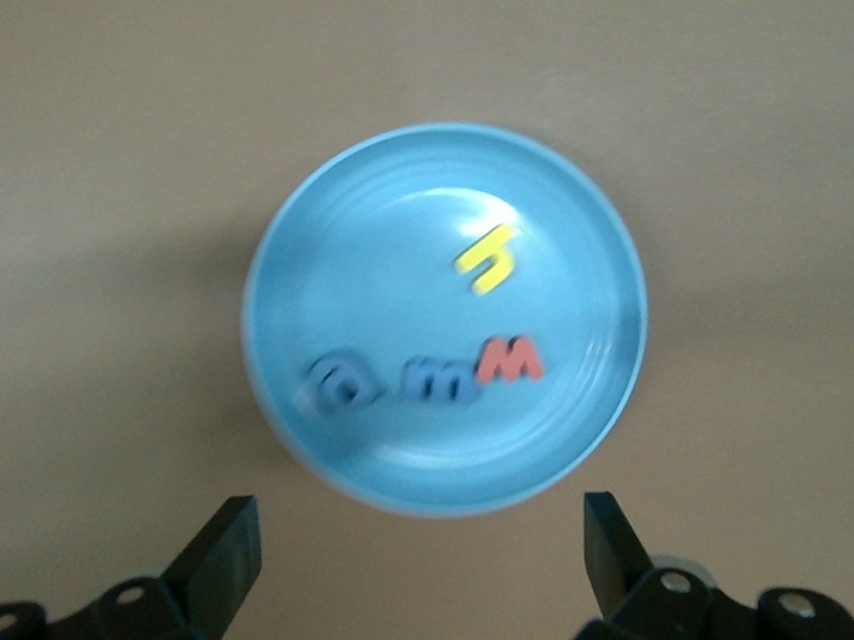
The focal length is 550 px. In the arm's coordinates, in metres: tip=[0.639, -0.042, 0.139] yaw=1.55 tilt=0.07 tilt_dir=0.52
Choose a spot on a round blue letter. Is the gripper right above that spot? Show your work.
Round blue letter: pixel (338, 382)
Where the gripper would land: (427, 370)
Error right in the image ≈ -0.047 m
Error up in the image ≈ -0.005 m
Image right, in the arm's axes = (cos(yaw), sin(yaw)) = (cos(1.55), sin(1.55)) = (0.021, 1.000)
Image up, in the arm's axes = (-sin(yaw), cos(yaw)) = (-1.000, 0.021)
Move = error right × image right + error up × image up = -0.047 × (0.021, 1.000) + (-0.005) × (-1.000, 0.021) = (0.004, -0.047) m
Target = tip + move = (0.639, -0.042) + (0.004, -0.047) = (0.643, -0.089) m
Distance to move = √(0.004² + (-0.047)²) = 0.047 m
Lined up (within 0.02 m)? 0.047 ≥ 0.02, so no
